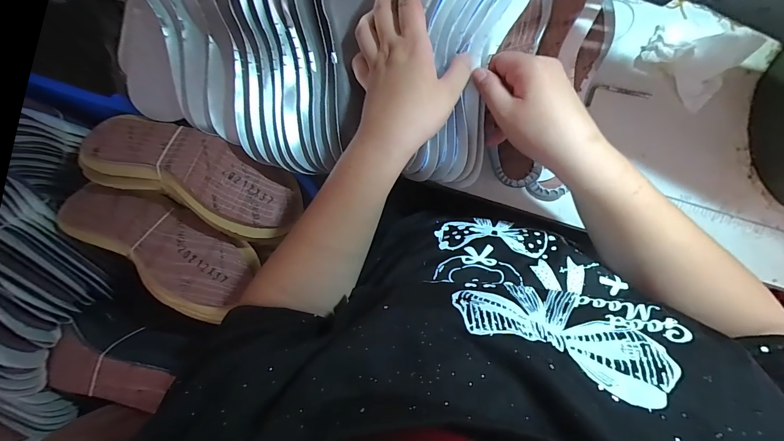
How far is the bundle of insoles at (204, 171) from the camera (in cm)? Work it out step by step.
Opposite edges: (87, 135), (299, 216)
True span ≈ 24.1 cm
Span in the image = √((299 - 87)² + (216 - 135)²) = 227 px
Focal length ≈ 340 px
Depth = focal length × true span / span in the image = 340 × 24.1 / 227 = 36.1 cm
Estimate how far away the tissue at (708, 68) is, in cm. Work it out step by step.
Opposite edges: (749, 28), (685, 107)
True span ≈ 10.8 cm
Span in the image = √((749 - 685)² + (107 - 28)²) = 102 px
Depth = focal length × true span / span in the image = 340 × 10.8 / 102 = 36.0 cm
